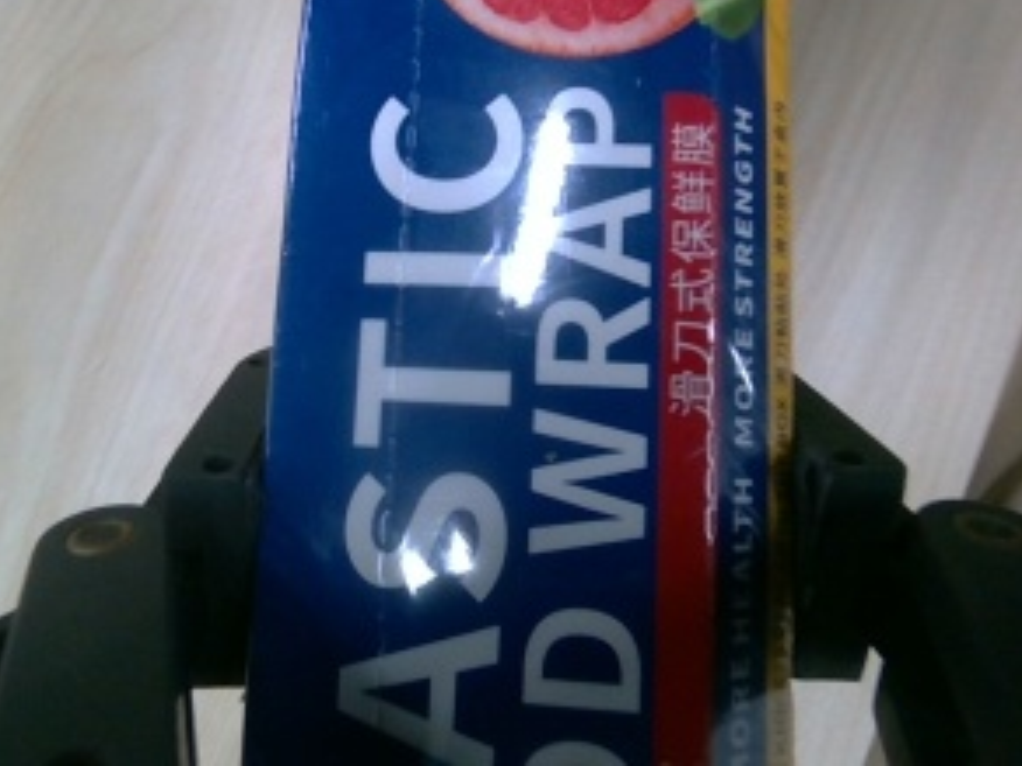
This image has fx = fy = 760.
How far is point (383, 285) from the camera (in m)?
0.063
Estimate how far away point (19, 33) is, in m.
0.189
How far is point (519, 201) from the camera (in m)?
0.062
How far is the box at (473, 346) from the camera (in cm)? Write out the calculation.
Actual size ≈ 4.3 cm
Edge pixels: (274, 346), (785, 346)
Size in pixels = 785 − 274 = 511 px
Distance from the camera = focal length × actual size ÷ size in pixels = 760 × 4.3 ÷ 511 = 6.4 cm
